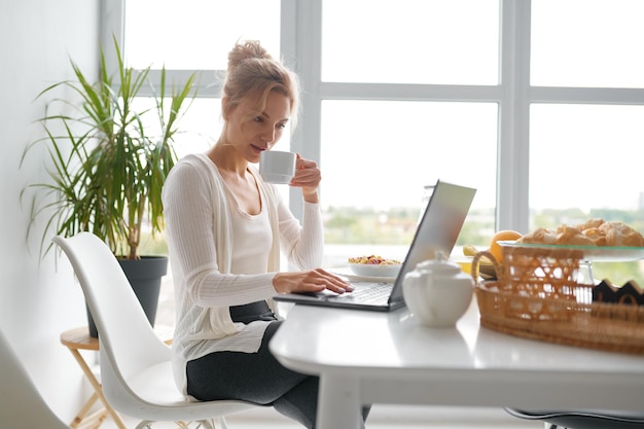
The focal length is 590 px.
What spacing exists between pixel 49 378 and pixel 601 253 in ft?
6.97

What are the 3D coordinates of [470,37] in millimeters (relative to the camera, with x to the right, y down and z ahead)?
(760, -905, 3035)

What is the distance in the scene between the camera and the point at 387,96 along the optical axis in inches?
116

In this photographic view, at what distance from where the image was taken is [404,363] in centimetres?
71

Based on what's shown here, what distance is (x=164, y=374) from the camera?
1.70 metres

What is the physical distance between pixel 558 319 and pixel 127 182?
6.13 ft

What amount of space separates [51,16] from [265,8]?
1.07 metres

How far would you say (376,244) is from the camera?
10.0 feet

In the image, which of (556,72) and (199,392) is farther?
(556,72)

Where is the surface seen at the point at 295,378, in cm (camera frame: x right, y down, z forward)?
(-6, 38, 138)

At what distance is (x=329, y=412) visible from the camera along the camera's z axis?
716mm

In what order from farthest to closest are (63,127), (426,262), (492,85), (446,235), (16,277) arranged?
(492,85), (63,127), (16,277), (446,235), (426,262)

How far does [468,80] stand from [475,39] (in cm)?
22

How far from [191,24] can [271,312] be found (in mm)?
1861

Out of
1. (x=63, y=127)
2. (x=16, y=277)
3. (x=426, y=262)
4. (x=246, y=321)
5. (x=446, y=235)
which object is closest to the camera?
(x=426, y=262)

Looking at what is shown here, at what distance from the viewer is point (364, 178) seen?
9.97ft

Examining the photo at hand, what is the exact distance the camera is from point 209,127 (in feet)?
9.73

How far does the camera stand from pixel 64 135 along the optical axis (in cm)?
249

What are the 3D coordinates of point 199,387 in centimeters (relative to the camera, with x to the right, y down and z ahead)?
(-31, 43, 149)

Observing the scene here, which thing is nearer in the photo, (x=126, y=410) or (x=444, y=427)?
(x=126, y=410)

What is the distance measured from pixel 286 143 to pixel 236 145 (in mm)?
1184

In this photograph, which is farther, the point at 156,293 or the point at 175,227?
the point at 156,293

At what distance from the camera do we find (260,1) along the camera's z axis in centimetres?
300
